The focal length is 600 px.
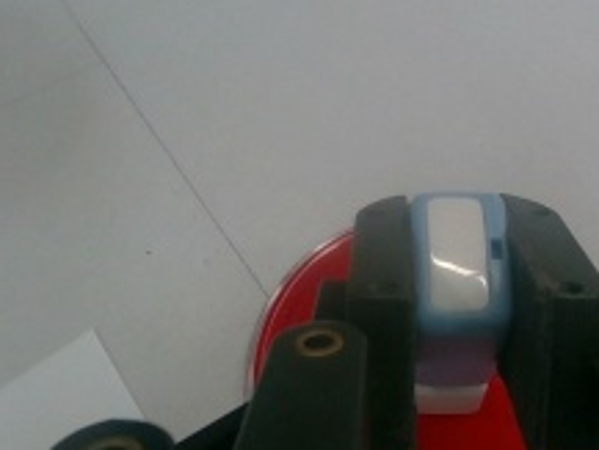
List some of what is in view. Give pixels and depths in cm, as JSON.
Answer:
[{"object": "light-blue casing", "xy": [459, 263], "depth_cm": 8.5}]

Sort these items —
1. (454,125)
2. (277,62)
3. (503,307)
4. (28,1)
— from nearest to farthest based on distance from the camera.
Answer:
(503,307) < (454,125) < (277,62) < (28,1)

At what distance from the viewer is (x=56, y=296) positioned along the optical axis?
0.171 metres

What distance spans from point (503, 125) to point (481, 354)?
0.362ft

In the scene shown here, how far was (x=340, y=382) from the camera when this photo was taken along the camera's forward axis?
6.4 cm

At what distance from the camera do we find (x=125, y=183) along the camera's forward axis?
0.188 metres

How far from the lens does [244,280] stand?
16.4cm

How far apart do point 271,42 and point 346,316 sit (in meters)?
0.152

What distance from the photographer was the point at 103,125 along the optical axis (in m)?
0.203

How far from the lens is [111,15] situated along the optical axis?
23.3cm

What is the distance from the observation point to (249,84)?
0.669ft

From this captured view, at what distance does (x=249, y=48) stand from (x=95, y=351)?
113 millimetres

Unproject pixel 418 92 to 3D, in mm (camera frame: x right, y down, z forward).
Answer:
(39, -43, 191)

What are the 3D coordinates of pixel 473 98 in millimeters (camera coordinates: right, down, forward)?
(56, -41, 186)

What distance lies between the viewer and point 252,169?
0.184 metres

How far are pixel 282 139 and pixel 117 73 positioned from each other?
2.64 inches

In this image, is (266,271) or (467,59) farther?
(467,59)

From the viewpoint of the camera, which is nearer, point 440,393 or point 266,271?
point 440,393
